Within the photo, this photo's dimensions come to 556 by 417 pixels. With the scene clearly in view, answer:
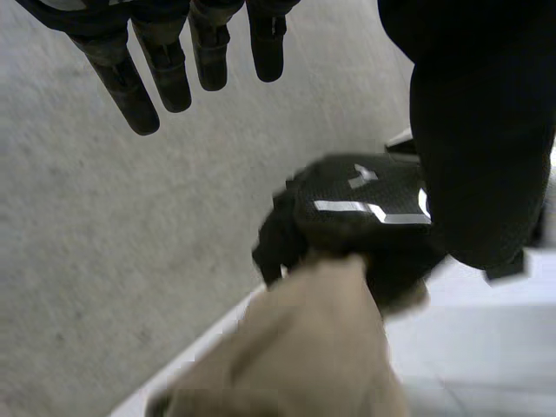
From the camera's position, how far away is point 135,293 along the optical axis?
2.056 ft

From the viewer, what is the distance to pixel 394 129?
1.831 meters

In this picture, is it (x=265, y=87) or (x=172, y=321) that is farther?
(x=265, y=87)

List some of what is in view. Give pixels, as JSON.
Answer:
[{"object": "beige cloth", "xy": [304, 356]}]

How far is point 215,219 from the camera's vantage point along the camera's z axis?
803mm

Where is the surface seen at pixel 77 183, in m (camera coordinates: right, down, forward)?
(-0.350, -0.048, 0.590)

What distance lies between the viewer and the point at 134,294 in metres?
0.625

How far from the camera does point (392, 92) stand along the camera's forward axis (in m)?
1.923

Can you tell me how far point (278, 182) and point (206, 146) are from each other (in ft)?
0.851

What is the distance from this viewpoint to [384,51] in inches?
76.90

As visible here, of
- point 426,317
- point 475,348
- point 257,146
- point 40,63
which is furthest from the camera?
point 257,146

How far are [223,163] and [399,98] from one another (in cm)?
152.0

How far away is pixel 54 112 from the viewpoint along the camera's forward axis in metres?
0.585

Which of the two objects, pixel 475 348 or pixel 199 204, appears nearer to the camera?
pixel 475 348

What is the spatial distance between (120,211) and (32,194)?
140mm

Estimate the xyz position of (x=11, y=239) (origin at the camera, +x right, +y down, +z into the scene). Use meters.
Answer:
(-0.399, 0.042, 0.505)

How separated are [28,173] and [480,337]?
67.7cm

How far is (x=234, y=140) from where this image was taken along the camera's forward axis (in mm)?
904
